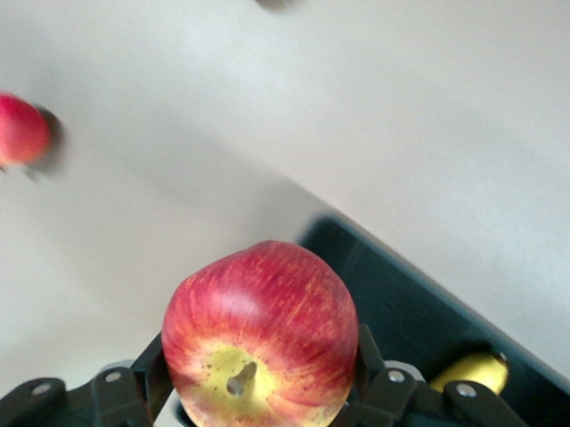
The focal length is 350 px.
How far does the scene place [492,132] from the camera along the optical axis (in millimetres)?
321

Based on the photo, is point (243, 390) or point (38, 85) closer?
point (243, 390)

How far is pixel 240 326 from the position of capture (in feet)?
0.367

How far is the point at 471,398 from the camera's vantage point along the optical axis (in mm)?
98

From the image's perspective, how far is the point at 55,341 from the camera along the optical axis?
467 millimetres

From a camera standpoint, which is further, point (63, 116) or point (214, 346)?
point (63, 116)

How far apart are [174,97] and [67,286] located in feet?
0.938

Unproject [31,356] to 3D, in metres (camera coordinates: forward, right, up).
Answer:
(0.480, -0.359, -0.195)

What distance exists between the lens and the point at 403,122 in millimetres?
335

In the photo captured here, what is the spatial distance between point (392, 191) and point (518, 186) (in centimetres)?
11.5

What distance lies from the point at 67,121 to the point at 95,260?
172 millimetres

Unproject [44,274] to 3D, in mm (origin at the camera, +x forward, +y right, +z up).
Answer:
(453, -322, -76)

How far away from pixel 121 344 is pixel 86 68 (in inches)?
13.46

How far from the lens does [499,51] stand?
0.310 m

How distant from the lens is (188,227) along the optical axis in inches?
15.71

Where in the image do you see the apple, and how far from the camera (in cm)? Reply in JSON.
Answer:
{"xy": [261, 334], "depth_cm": 11.1}

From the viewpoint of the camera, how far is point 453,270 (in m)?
0.346

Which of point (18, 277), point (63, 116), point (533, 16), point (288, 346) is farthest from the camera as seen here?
point (18, 277)
